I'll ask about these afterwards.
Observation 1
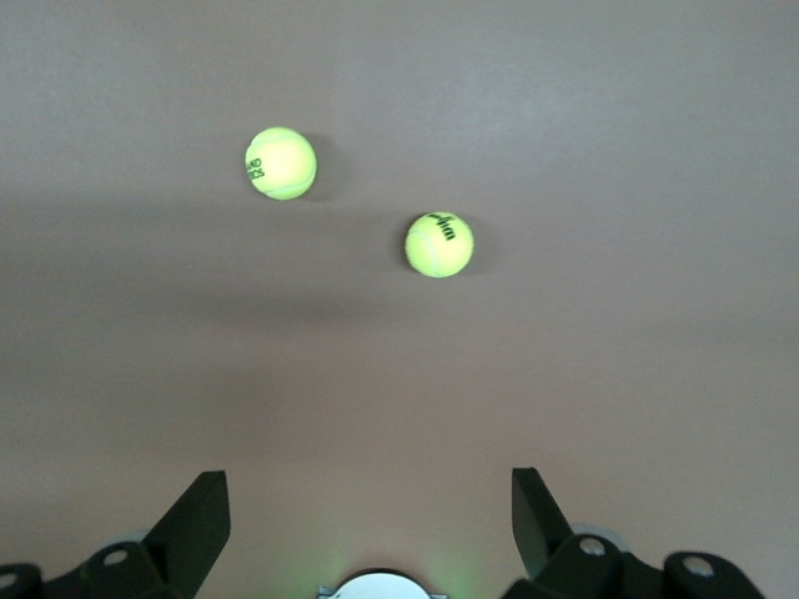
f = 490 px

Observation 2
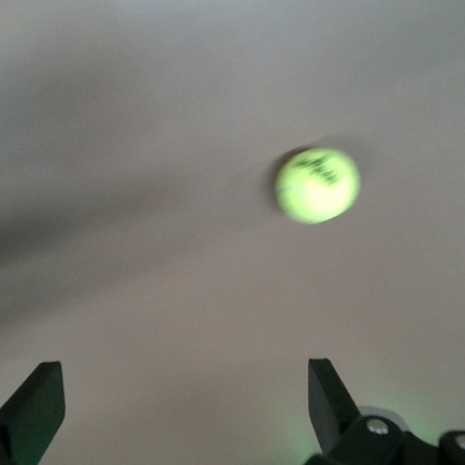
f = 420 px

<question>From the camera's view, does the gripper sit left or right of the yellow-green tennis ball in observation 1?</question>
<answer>right</answer>
